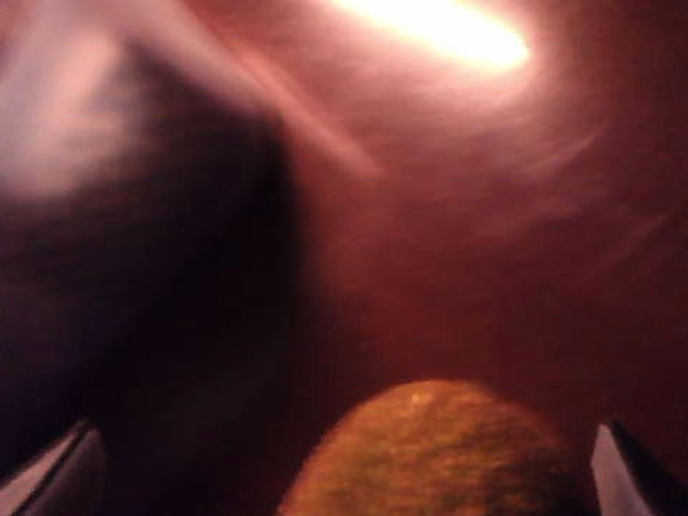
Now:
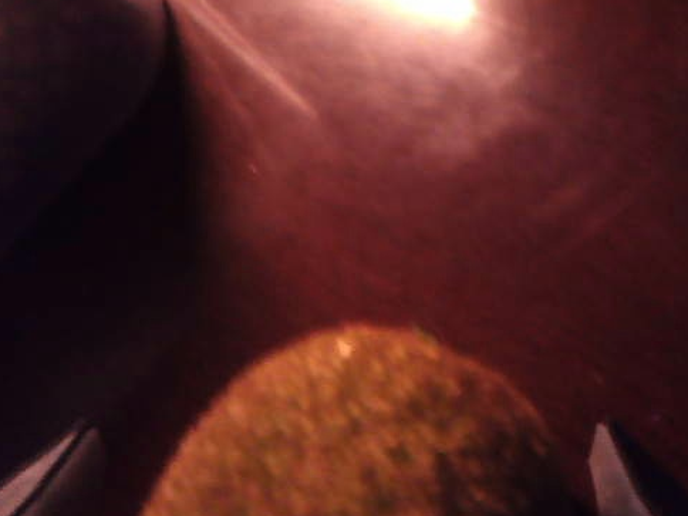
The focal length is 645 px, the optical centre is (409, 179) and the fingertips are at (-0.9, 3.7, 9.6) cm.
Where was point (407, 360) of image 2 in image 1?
[464, 406]
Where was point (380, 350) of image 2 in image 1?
[444, 399]
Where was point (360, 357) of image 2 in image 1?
[429, 404]
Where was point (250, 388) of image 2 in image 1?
[351, 427]
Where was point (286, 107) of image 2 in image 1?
[366, 187]
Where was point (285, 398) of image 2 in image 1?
[376, 433]
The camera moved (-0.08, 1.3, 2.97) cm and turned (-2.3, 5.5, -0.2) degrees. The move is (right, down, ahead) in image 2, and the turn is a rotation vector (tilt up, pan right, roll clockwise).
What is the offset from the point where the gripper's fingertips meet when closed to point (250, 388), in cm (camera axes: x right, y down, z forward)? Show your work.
Same point in image 1: (351, 427)
Lens distortion: small
Without the rotation = (351, 427) rotated by (2.3, -5.5, 0.2) degrees = (288, 400)
Parallax in x = 288 - 250 = 38 px
Pixels from centre = 288 - 409 = -121 px
Depth = (focal length * move right - pixels from centre * move ahead) / parallax = (645 * (-0.08) - (-121) * 2.97) / 38 = (-51.6 - (-359.37)) / 38 = 307.77 / 38 = 8.1 cm
Right of the camera = (x - centre x) * depth / focal length = (250 - 409) * 8.1 / 645 = -2.0 cm
Down from the camera = (y - centre y) * depth / focal length = (388 - 179) * 8.1 / 645 = 2.6 cm
Offset = (right, down, depth) - fingertips = (-2.0, 2.6, 8.1) - (-0.9, 3.7, 9.6) = (-1.1, -1.1, -1.5) cm
Would the fingertips close on that exact spot? maybe
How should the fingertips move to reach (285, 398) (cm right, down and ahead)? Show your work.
Same point in image 1: (376, 433)
Lens distortion: small
Without the rotation = (376, 433) rotated by (2.3, -5.5, 0.2) degrees = (314, 406)
Parallax in x = 314 - 285 = 29 px
Pixels from centre = 314 - 409 = -95 px
Depth = (focal length * move right - pixels from centre * move ahead) / parallax = (645 * (-0.08) - (-95) * 2.97) / 29 = (-51.6 - (-282.15)) / 29 = 230.55 / 29 = 8.0 cm
Right of the camera = (x - centre x) * depth / focal length = (285 - 409) * 8.0 / 645 = -1.5 cm
Down from the camera = (y - centre y) * depth / focal length = (398 - 179) * 8.0 / 645 = 2.7 cm
Offset = (right, down, depth) - fingertips = (-1.5, 2.7, 8.0) - (-0.9, 3.7, 9.6) = (-0.6, -1.0, -1.6) cm
Would the fingertips close on that exact spot? maybe
